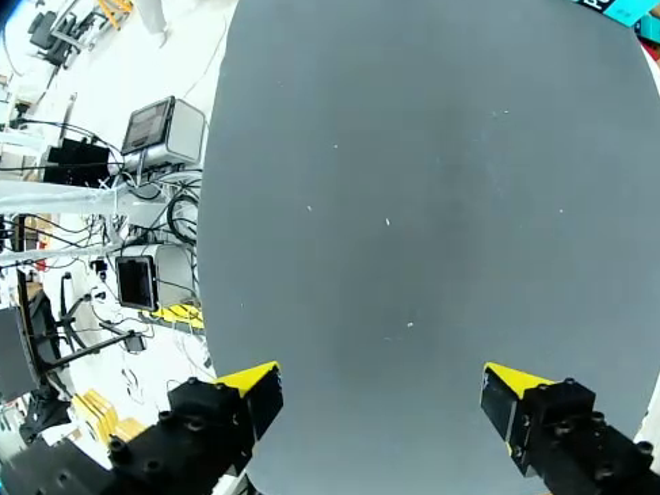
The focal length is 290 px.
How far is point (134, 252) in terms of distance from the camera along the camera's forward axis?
90.8 cm

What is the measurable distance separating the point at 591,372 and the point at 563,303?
0.404 ft

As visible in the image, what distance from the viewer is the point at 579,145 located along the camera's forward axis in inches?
8.65

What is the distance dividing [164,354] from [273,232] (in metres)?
1.476

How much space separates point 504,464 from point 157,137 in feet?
4.122

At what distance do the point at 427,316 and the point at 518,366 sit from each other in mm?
128

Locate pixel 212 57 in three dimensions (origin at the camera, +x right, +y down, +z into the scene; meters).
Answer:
(-0.691, -1.024, 1.210)

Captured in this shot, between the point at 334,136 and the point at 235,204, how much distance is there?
133 mm

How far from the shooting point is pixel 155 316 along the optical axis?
1291mm

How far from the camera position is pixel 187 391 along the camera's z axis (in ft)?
0.241

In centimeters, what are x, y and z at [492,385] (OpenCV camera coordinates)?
(5.7, 5.0, 8.2)

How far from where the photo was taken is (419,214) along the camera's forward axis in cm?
26.7

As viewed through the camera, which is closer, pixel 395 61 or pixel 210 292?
pixel 395 61

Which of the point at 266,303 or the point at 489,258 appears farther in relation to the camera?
the point at 266,303

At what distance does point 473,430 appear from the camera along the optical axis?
0.849 ft

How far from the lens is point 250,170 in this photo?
0.307m

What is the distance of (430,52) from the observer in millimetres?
256

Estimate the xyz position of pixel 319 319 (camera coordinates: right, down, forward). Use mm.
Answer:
(-12, 75, 294)

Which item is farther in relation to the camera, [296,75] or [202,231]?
[202,231]

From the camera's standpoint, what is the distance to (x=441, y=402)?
26.7 centimetres

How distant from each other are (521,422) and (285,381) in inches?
11.47
